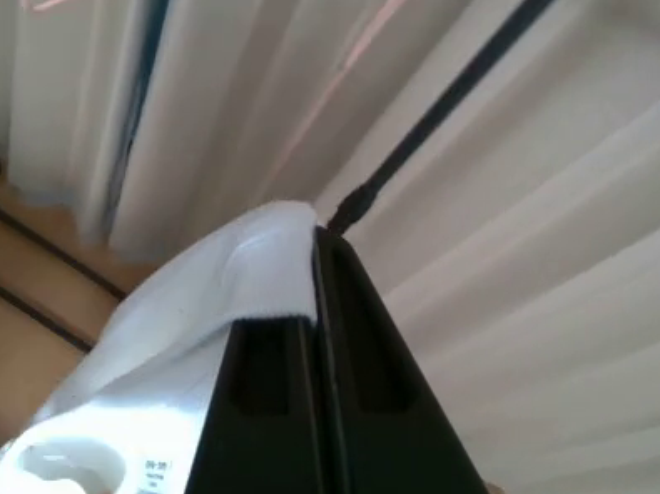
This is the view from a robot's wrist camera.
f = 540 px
I need to know which of the surface at (39, 319) and the surface at (652, 157) is farther from the camera. Reply in plain English. -> The surface at (39, 319).
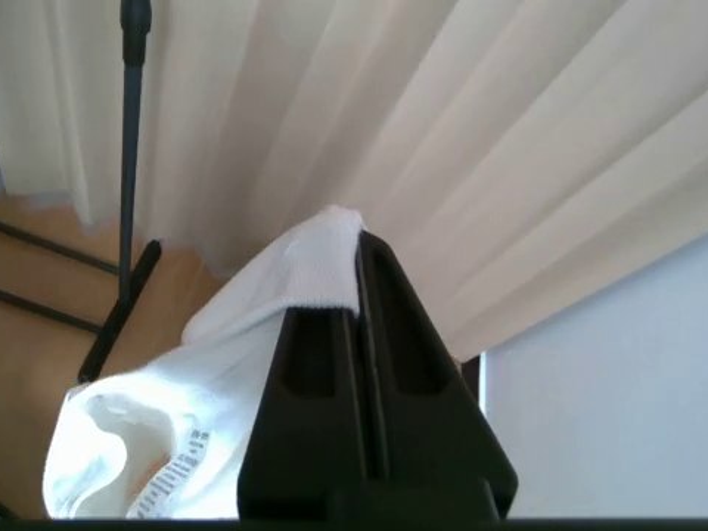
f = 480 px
I need to know which of the surface at (304, 140) and the surface at (564, 419) is farther from the camera. Reply in plain English. -> The surface at (564, 419).
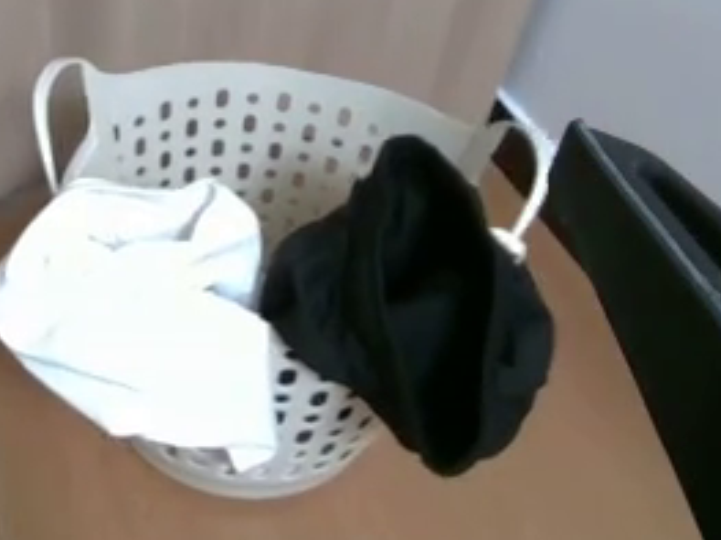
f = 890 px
I need to know which of the surface at (226, 522) and the surface at (338, 1) is farther from the camera. Reply in plain English. -> The surface at (338, 1).
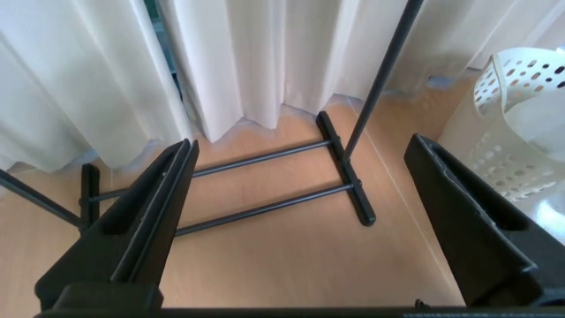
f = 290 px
I need to know which of the surface at (66, 143) and the surface at (91, 109) is farther from the camera. Reply in plain English. -> The surface at (66, 143).
